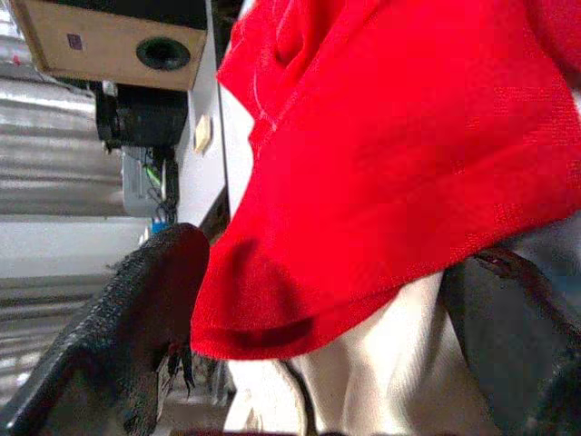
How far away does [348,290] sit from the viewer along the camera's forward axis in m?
0.10

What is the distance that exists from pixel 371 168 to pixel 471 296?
1.52 inches

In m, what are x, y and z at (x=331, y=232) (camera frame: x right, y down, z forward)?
(0.011, 0.004, 0.102)

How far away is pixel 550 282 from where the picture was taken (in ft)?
0.23

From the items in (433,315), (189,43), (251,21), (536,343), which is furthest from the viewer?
(189,43)

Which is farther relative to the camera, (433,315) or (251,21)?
(251,21)

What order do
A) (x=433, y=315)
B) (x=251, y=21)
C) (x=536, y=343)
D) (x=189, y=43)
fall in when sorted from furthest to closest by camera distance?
(x=189, y=43), (x=251, y=21), (x=433, y=315), (x=536, y=343)

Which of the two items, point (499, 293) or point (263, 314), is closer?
point (499, 293)

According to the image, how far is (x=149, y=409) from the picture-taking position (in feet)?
0.22

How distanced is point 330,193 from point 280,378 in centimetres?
6.7

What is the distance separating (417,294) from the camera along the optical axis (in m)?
0.09

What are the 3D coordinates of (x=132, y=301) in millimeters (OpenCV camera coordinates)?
(-28, 14, 63)

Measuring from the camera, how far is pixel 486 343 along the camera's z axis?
0.252 ft

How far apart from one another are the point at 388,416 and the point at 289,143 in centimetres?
8.1

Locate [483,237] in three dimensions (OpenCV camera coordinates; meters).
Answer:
(0.042, 0.004, 0.081)

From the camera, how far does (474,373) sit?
78mm

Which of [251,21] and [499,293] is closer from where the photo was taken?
[499,293]

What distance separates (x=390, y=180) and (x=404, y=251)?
0.02m

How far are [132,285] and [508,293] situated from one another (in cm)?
7.1

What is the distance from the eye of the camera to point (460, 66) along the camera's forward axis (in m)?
0.08

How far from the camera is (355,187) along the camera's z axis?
0.319 feet

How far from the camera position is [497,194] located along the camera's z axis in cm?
8.0
